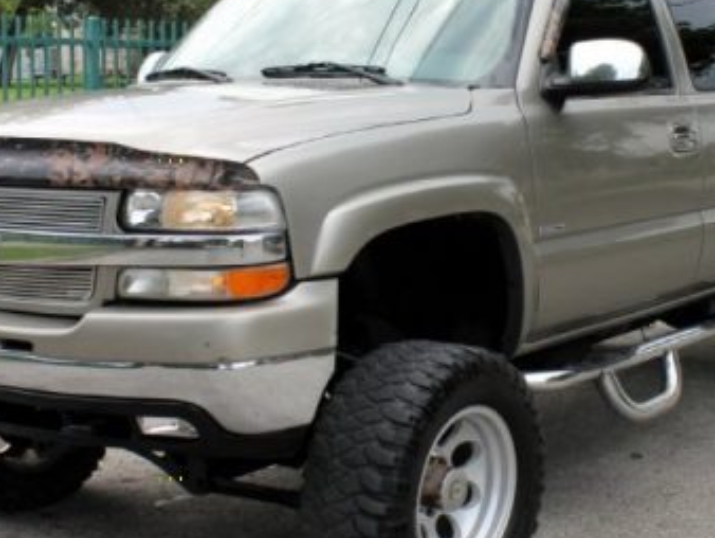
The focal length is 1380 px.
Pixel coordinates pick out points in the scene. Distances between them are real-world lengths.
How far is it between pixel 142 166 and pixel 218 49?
1778mm

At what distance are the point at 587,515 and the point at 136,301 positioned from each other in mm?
2268

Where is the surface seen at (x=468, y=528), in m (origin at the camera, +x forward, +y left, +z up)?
(4.26, -0.34, -0.80)

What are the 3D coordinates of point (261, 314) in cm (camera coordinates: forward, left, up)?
(363, 25, -12)

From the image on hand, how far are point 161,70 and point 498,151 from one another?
160 centimetres

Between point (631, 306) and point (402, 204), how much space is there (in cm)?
156

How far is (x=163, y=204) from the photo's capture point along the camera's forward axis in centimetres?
366

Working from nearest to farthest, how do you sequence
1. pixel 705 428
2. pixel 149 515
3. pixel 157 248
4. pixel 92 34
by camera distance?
pixel 157 248 < pixel 149 515 < pixel 705 428 < pixel 92 34

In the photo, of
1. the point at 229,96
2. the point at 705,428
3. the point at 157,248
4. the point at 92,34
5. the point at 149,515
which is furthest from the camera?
the point at 92,34

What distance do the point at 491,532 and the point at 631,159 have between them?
1559 millimetres

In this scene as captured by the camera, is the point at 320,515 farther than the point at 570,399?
No

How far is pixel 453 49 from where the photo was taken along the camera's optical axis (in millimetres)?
4793

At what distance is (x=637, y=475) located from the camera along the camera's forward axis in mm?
5721

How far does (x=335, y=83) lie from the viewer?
462cm

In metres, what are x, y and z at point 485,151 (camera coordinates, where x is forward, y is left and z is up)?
(4.36, -0.41, 0.37)

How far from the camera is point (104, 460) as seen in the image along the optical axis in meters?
6.01

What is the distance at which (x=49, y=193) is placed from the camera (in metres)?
3.80

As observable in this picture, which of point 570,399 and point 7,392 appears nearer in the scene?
point 7,392

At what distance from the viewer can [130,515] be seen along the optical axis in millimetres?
5284

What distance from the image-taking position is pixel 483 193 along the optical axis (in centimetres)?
430

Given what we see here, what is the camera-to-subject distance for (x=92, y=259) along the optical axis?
371cm

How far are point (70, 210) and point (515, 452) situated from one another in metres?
1.55

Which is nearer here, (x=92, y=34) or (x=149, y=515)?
(x=149, y=515)
